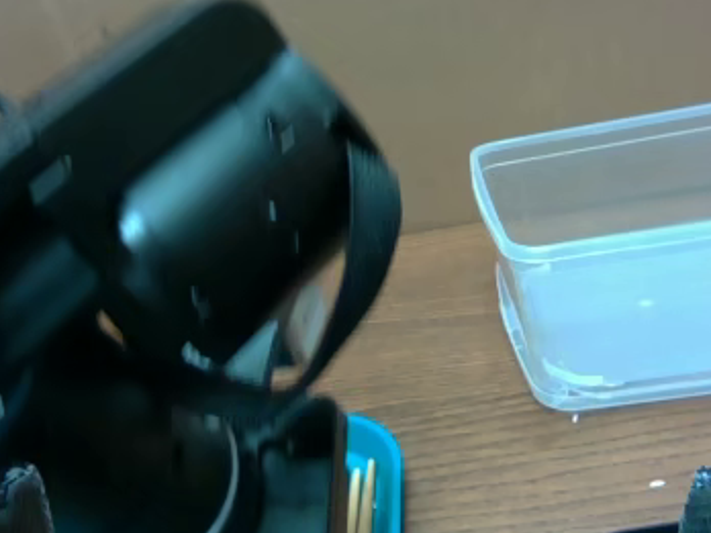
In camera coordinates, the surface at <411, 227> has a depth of 64 centimeters.
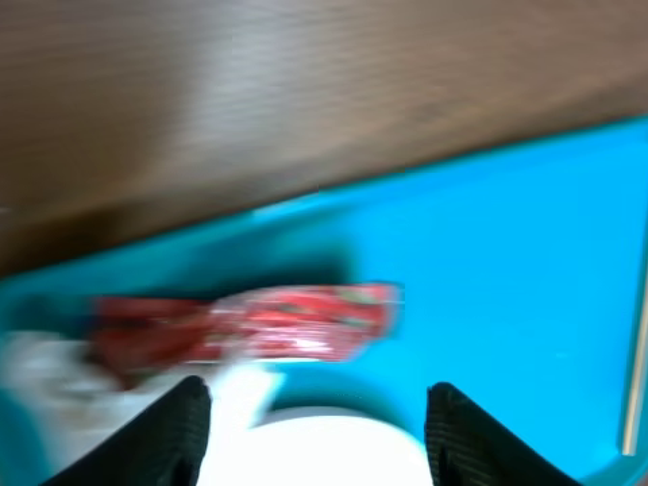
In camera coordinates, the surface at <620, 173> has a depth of 26 centimeters.
